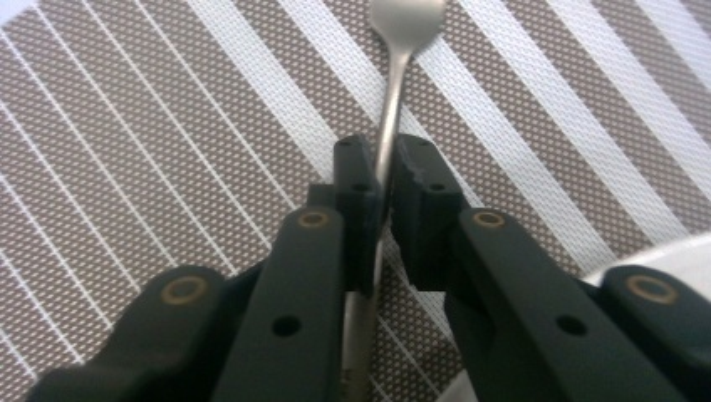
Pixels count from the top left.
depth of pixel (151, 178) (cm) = 11
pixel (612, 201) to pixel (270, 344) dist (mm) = 111
